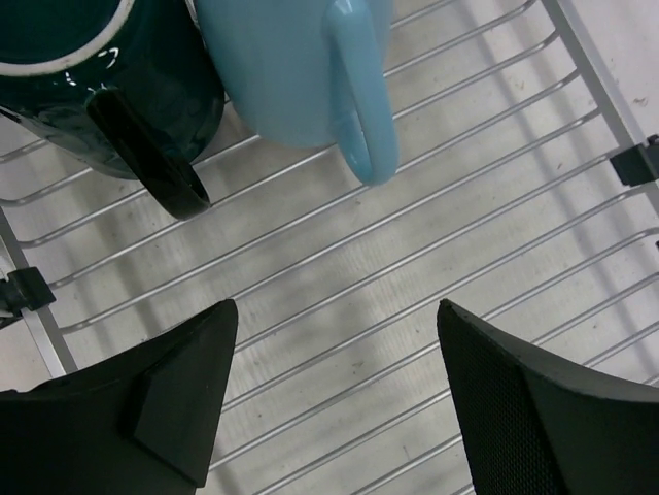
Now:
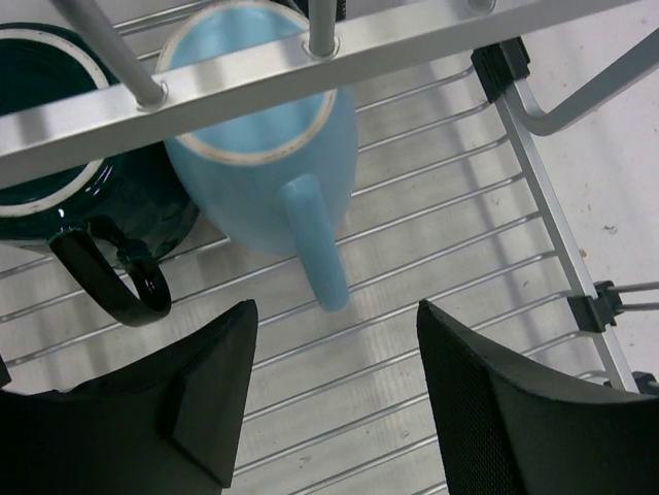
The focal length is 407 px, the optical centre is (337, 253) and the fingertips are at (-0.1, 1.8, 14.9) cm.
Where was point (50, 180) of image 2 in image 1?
[79, 33]
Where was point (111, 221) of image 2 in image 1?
[142, 92]
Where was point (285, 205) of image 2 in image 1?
[334, 32]
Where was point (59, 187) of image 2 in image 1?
[88, 38]
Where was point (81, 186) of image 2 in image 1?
[112, 36]
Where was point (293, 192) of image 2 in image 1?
[343, 11]
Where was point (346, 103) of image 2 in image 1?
out of view
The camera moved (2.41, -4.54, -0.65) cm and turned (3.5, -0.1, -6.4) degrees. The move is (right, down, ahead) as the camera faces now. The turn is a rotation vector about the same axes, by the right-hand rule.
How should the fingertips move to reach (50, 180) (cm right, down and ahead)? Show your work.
Match in image 1: (79, 33)
Lens distortion: small
With the camera's turn undone = (79, 33) rotated by (-3.5, 0.1, 6.4) degrees = (112, 38)
Shift in y = 38 - 180 = -142 px
Pixels from centre = 38 - 253 = -215 px
Depth = (focal length · move down - pixels from centre · move ahead) / shift = (407 · (-4.54) - (-215) · (-0.65)) / (-142) = (-1847.78 - 139.75) / (-142) = -1987.53 / (-142) = 14.0 cm
Right of the camera = (x - centre x) · depth / focal length = (50 - 337) · 14.0 / 407 = -9.9 cm
Down from the camera = (y - centre y) · depth / focal length = (180 - 253) · 14.0 / 407 = -2.5 cm
Offset = (right, down, depth) - fingertips = (-9.9, -2.5, 14.0) - (-0.1, 1.8, 14.9) = (-9.8, -4.3, -0.9) cm
Would closing now pinch that exact spot? no
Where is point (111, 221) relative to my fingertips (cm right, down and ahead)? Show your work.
Match in image 1: (142, 92)
Lens distortion: small
With the camera's turn undone = (142, 92) rotated by (-3.5, 0.1, 6.4) degrees = (165, 100)
Shift in y = 100 - 221 = -121 px
Pixels from centre = 100 - 253 = -153 px
Depth = (focal length · move down - pixels from centre · move ahead) / shift = (407 · (-4.54) - (-153) · (-0.65)) / (-121) = (-1847.78 - 99.45) / (-121) = -1947.23 / (-121) = 16.1 cm
Right of the camera ≈ -9.1 cm
Down from the camera ≈ -1.3 cm
Offset = (right, down, depth) - fingertips = (-9.1, -1.3, 16.1) - (-0.1, 1.8, 14.9) = (-9.0, -3.1, 1.2) cm
Would closing now pinch that exact spot? no
